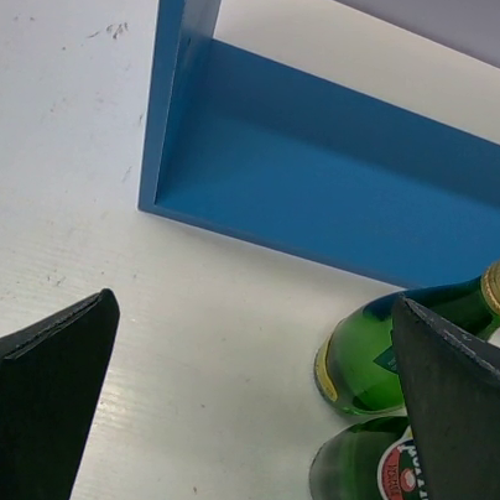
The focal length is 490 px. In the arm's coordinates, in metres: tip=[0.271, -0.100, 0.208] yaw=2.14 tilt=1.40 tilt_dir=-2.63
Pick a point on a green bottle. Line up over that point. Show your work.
Green bottle: pixel (357, 379)
Spot straight below the gripper: (164, 416)
Offset right in the image ~ 0.104 m
Offset up in the image ~ 0.018 m
Image right, in the arm's axes = (cos(yaw), sin(yaw)) = (cos(2.14), sin(2.14)) = (-0.539, 0.842)
Image up, in the arm's axes = (-sin(yaw), cos(yaw)) = (-0.842, -0.539)
Move = offset right * image right + offset up * image up = 0.104 * (-0.539, 0.842) + 0.018 * (-0.842, -0.539) = (-0.071, 0.078) m
Goal = tip + move = (0.271, -0.100) + (-0.071, 0.078) = (0.200, -0.022) m
Length of the move = sqrt((-0.071)**2 + 0.078**2) = 0.105 m
Lined up before moving (within 0.02 m)? 0.105 >= 0.02, so no
